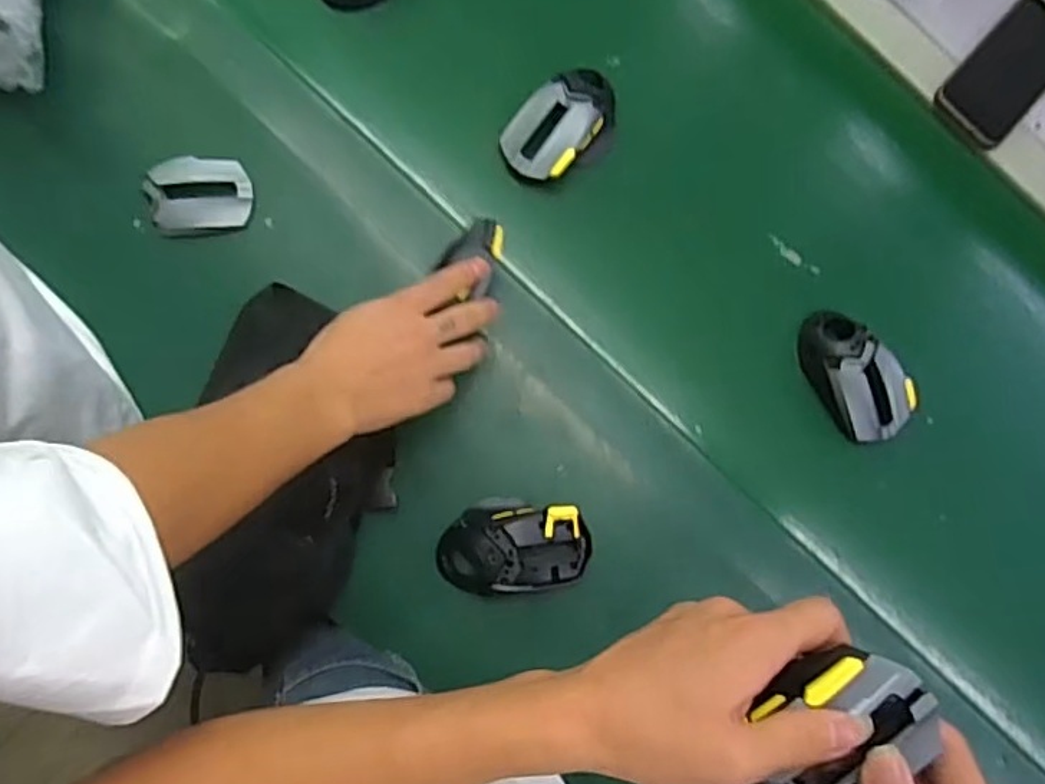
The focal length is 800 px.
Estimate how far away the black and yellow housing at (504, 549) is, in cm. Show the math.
Opposite edges: (435, 549), (593, 549)
Actual size ≈ 12.4 cm
Size in the image = 593 − 435 = 158 px
Depth = focal length × actual size / size in the image = 800 × 12.4 / 158 = 62.8 cm
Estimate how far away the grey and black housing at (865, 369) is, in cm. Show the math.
Opposite edges: (811, 313), (897, 435)
Actual size ≈ 12.8 cm
Size in the image = √((897 − 811)² + (435 − 313)²) = 149 px
Depth = focal length × actual size / size in the image = 800 × 12.8 / 149 = 68.7 cm
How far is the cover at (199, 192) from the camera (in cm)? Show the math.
Opposite edges: (144, 193), (254, 194)
Actual size ≈ 8.7 cm
Size in the image = √((254 − 144)² + (194 − 193)²) = 110 px
Depth = focal length × actual size / size in the image = 800 × 8.7 / 110 = 63.3 cm
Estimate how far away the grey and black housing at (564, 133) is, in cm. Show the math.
Opposite edges: (510, 172), (605, 77)
Actual size ≈ 11.3 cm
Size in the image = √((605 − 510)² + (172 − 77)²) = 134 px
Depth = focal length × actual size / size in the image = 800 × 11.3 / 134 = 67.5 cm
